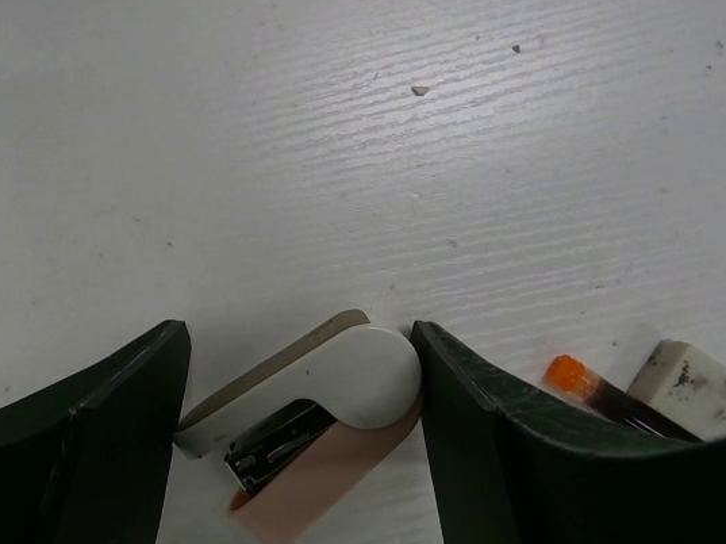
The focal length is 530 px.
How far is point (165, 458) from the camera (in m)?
0.13
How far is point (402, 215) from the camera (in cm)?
15.3
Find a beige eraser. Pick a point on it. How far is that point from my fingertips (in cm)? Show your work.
Where the fingertips would meet: at (299, 332), depth ≈ 14.9 cm
Beige eraser: at (682, 380), depth ≈ 14.4 cm
Ahead = object depth − fingertip depth = 14.4 − 14.9 = -0.5 cm
Right of the fingertips ≈ 10.5 cm
Down from the fingertips ≈ 1.3 cm
Straight-line distance = √(ahead² + right² + down²) = √((-0.5)² + 10.5² + 1.3²) = 10.6 cm
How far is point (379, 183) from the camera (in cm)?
15.2
